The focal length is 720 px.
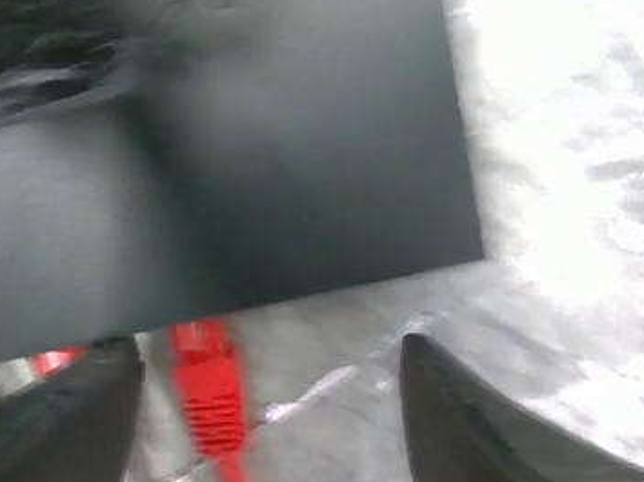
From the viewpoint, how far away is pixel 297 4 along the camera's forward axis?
11.5 centimetres

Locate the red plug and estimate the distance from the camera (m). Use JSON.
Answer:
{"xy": [210, 375], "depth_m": 0.143}

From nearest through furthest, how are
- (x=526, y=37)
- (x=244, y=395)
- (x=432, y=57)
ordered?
(x=432, y=57) < (x=526, y=37) < (x=244, y=395)

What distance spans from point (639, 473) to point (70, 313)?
0.096 metres

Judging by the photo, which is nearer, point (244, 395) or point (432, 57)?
point (432, 57)

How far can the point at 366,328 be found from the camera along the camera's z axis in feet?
0.519

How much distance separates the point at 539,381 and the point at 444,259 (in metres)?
0.053

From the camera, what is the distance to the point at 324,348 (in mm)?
160

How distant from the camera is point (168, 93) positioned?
11.9 centimetres

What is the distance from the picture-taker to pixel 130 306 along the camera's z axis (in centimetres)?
12.9

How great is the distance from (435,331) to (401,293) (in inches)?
0.47

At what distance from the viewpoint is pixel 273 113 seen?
0.394ft

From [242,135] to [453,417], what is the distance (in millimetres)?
57

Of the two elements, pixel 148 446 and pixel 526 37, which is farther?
pixel 148 446

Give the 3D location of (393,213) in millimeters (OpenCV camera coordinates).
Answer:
(12, -5, 125)

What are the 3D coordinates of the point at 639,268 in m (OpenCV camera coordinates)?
(0.068, 0.006, 0.155)

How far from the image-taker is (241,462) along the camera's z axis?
167 mm

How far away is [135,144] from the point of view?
4.76 inches
